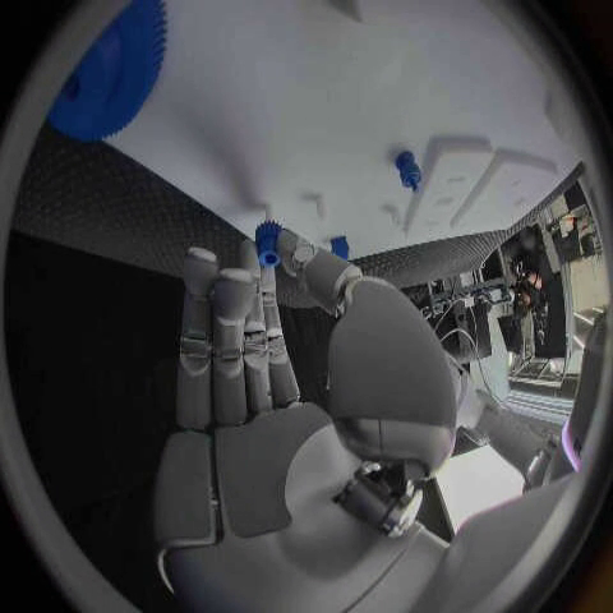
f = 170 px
1. How far does the camera sit from the point at (441, 199) (inches)? Round it. Answer in a sentence.
I'd estimate 4 inches.
2. Under 12 inches from the camera, the point at (240, 226)? Write 1 for yes and 0 for no.
1
3. For this photo, is the point at (250, 234) or the point at (363, 263) closer to the camera? Answer in a sentence.
The point at (250, 234) is the nearer one.
